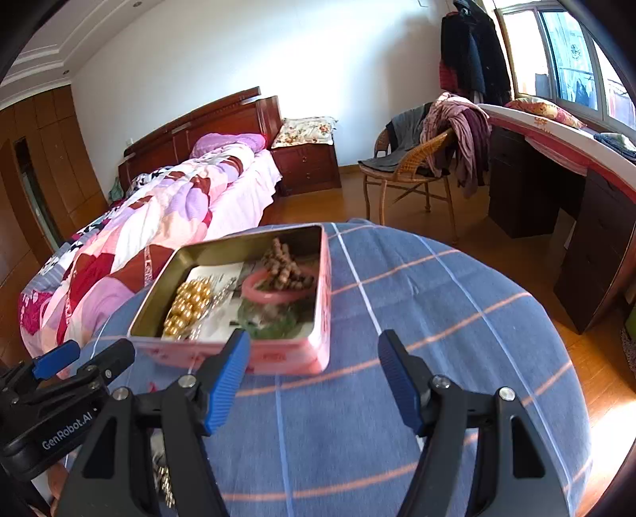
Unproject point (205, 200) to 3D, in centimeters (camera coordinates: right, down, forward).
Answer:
(-42.4, -28.7, 89.4)

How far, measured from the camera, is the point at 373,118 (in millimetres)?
1956

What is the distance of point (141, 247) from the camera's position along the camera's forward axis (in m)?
0.679

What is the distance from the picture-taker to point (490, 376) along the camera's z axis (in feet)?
0.433

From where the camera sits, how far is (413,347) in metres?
0.175

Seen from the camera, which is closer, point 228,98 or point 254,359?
point 254,359

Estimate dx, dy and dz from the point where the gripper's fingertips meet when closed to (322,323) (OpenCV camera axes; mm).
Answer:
(8, 1, 45)

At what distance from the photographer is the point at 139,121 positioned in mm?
1883

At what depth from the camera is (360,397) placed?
0.158 metres

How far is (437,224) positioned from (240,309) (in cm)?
142.5

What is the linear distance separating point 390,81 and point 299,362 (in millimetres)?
2521

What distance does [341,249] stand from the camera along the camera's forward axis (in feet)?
0.952

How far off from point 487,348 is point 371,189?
1804 millimetres

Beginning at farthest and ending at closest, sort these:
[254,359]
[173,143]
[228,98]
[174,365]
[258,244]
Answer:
1. [173,143]
2. [228,98]
3. [258,244]
4. [174,365]
5. [254,359]

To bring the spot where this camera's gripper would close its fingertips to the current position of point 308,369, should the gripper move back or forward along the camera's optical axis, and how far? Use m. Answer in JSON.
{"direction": "forward", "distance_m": 0.048}

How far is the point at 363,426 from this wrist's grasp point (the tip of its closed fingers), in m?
0.079

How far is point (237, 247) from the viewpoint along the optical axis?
0.960ft

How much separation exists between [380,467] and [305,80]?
8.197 ft

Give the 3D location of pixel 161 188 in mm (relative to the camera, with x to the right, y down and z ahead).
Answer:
(-892, -496, 1199)

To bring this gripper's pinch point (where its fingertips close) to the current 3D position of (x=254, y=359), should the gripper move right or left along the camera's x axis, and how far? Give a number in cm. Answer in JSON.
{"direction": "left", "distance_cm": 4.4}

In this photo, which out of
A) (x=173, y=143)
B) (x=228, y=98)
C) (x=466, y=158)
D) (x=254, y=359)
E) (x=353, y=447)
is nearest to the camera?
(x=353, y=447)

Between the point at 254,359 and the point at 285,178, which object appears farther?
the point at 285,178

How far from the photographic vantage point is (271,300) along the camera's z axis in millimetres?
215

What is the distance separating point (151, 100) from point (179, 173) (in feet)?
4.904

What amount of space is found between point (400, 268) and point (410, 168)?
857 millimetres

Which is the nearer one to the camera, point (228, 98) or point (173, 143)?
point (228, 98)

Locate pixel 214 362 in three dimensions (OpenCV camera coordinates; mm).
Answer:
(-37, 35, 85)
